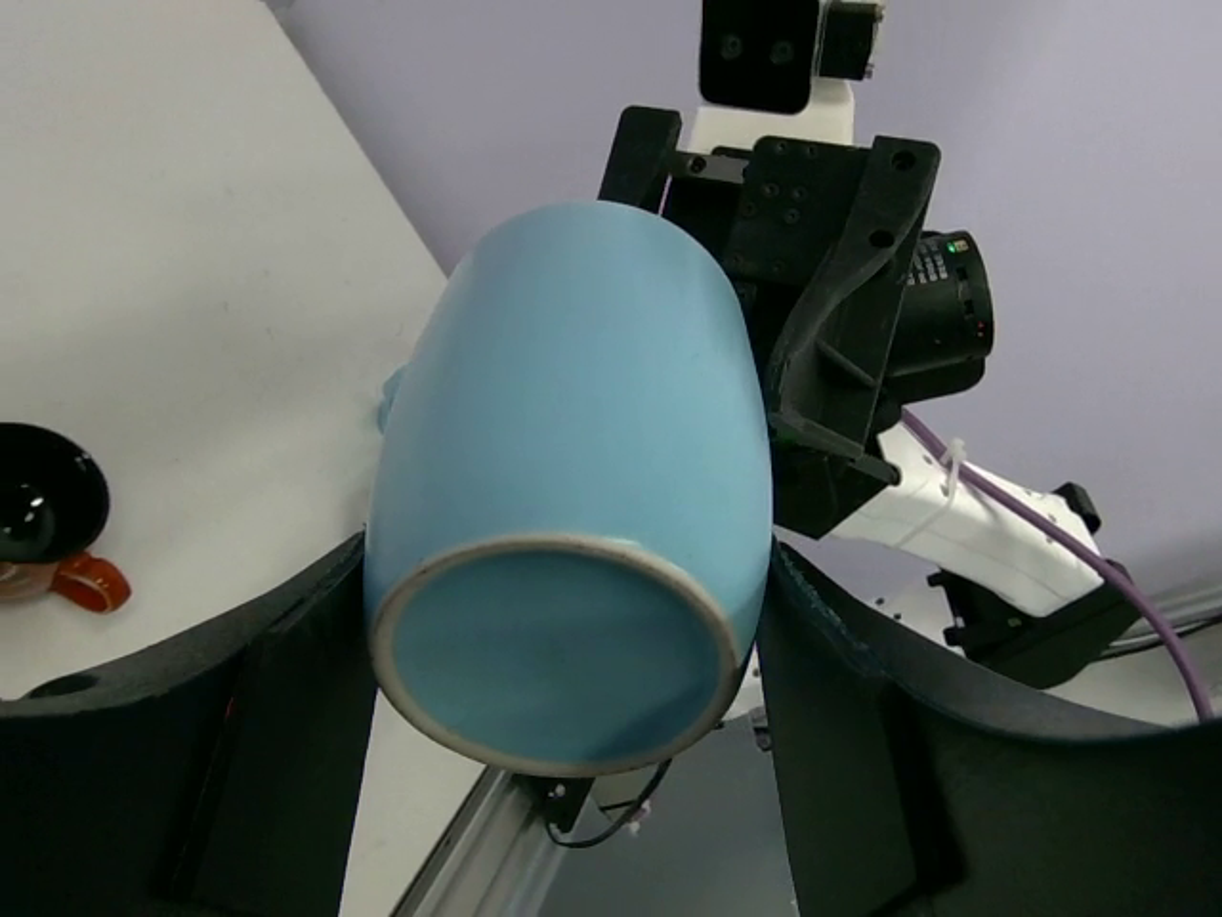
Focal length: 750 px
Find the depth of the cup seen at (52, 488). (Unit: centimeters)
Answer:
About 38.3 centimeters
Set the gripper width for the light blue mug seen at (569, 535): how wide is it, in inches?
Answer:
About 2.6 inches
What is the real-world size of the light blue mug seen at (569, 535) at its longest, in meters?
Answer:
About 0.117 meters
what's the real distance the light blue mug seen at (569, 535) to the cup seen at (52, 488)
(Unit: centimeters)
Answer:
About 39.8 centimeters
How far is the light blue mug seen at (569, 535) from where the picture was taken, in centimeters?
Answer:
About 10.3 centimeters
